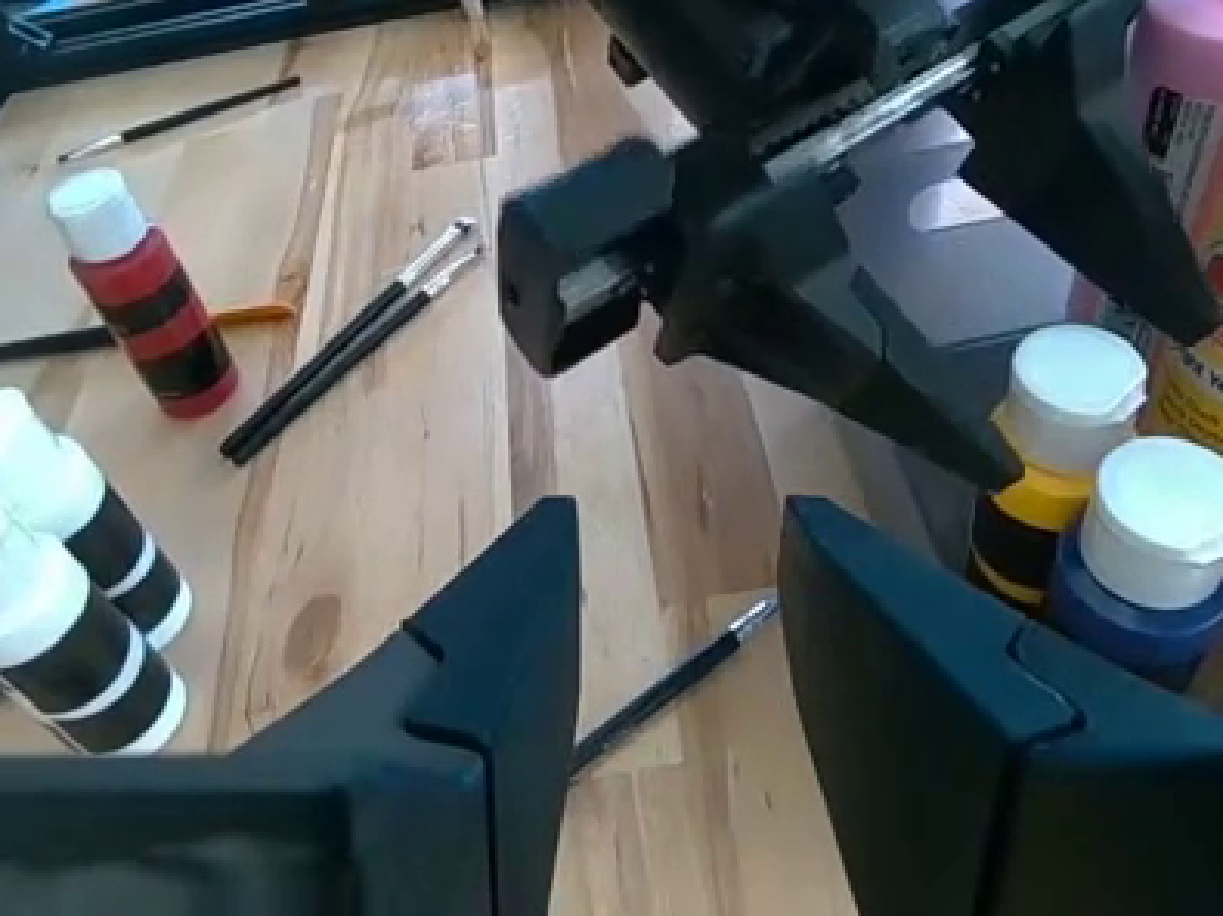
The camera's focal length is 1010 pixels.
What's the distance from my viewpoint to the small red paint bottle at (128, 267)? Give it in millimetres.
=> 344 millimetres from the camera.
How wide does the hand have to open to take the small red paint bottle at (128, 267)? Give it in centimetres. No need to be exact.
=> My estimate is 3 centimetres.
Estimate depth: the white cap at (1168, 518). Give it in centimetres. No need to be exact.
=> About 18 centimetres.
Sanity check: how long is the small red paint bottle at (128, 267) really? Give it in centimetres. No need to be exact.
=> I'd put the small red paint bottle at (128, 267) at 10 centimetres.
